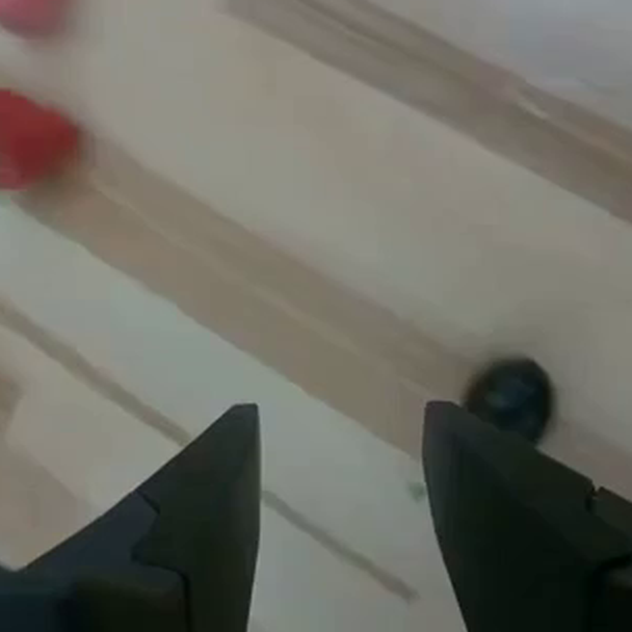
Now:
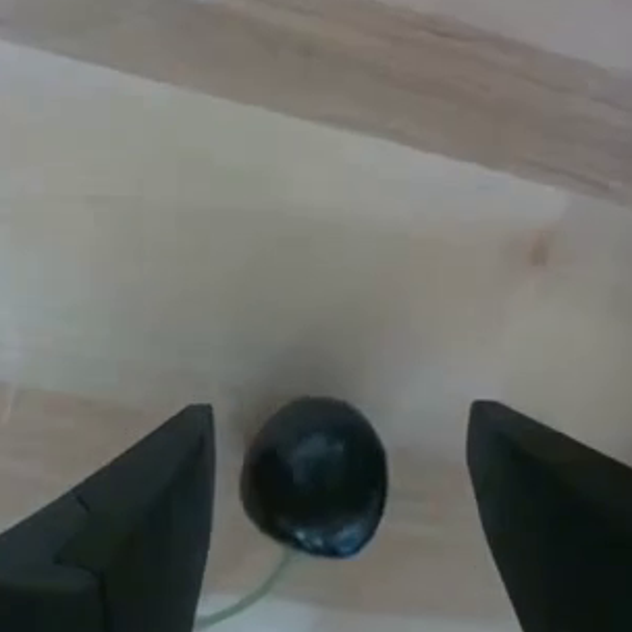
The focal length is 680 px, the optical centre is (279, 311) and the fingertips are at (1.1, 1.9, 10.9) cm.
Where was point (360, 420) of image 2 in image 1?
[546, 382]
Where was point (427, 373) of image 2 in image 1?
[606, 377]
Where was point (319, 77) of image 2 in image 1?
[594, 175]
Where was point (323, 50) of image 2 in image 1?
[603, 161]
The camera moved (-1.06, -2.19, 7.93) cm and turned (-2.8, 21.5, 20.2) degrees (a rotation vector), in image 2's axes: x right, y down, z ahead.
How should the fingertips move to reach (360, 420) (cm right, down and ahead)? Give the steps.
Match in image 1: (546, 382)
Lens distortion: small
Corrected for the turn = (546, 382) rotated by (2.8, -21.5, -20.2) degrees = (285, 298)
Parallax in y = 298 - 420 = -122 px
Pixels from centre = 298 - 311 = -13 px
Depth = (focal length * move down - pixels from centre * move ahead) / parallax = (680 * (-2.19) - (-13) * 7.93) / (-122) = (-1489.2 - (-103.09)) / (-122) = -1386.11 / (-122) = 11.4 cm
Right of the camera = (x - centre x) * depth / focal length = (360 - 279) * 11.4 / 680 = 1.4 cm
Down from the camera = (y - centre y) * depth / focal length = (420 - 311) * 11.4 / 680 = 1.8 cm
Offset = (right, down, depth) - fingertips = (1.4, 1.8, 11.4) - (1.1, 1.9, 10.9) = (0.3, -0.1, 0.5) cm
Between the fingers? yes
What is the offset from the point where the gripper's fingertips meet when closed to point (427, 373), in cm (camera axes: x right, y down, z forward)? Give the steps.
Match in image 1: (606, 377)
Lens distortion: small
Corrected for the turn = (606, 377) rotated by (2.8, -21.5, -20.2) degrees = (330, 276)
Parallax in x = 330 - 427 = -97 px
Pixels from centre = 330 - 279 = 51 px
Depth = (focal length * move right - pixels from centre * move ahead) / parallax = (680 * (-1.06) - 51 * 7.93) / (-97) = (-720.8 - 404.43) / (-97) = -1125.23 / (-97) = 11.6 cm
Right of the camera = (x - centre x) * depth / focal length = (427 - 279) * 11.6 / 680 = 2.5 cm
Down from the camera = (y - centre y) * depth / focal length = (373 - 311) * 11.6 / 680 = 1.1 cm
Offset = (right, down, depth) - fingertips = (2.5, 1.1, 11.6) - (1.1, 1.9, 10.9) = (1.4, -0.8, 0.7) cm
Between the fingers? maybe
